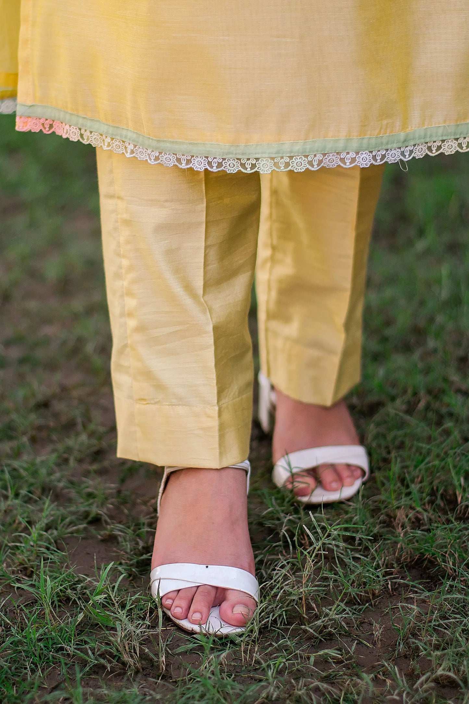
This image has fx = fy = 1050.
Please verify whether the lens is less than 2 metres from the yellow trousers near (212, 298).
Answer: Yes
How far apart are the yellow trousers near (212, 298) and the white sandal near (202, 576) in real space, point to point? (Unit: meters)
Answer: 0.238 metres
dist pixel (192, 101) to pixel (426, 336)? (Unit: meters)
Answer: 0.623 metres
Pixel (426, 336) and pixel (192, 101): which of them is farther from the lens?
Answer: Pixel (426, 336)
